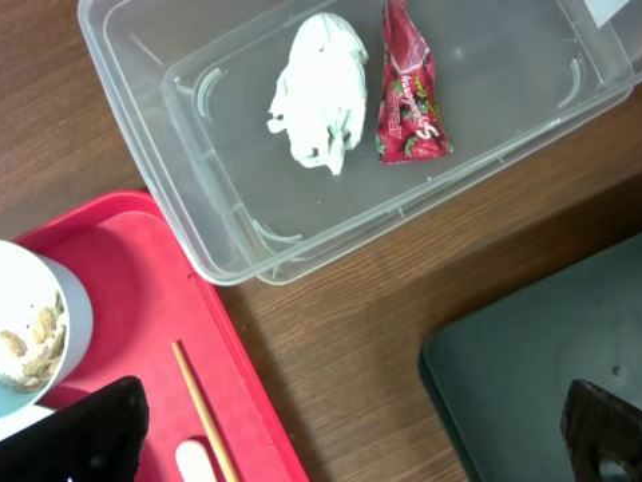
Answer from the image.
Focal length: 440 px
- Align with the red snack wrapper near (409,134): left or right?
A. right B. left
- A
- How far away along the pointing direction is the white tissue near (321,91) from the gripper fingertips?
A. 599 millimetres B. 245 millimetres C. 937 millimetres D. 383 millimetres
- B
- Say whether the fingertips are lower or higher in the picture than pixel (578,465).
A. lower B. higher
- B
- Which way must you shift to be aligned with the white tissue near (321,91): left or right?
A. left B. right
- A
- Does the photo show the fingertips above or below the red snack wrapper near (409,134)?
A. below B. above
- A
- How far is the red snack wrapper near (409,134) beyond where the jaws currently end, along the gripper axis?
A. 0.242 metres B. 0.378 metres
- A
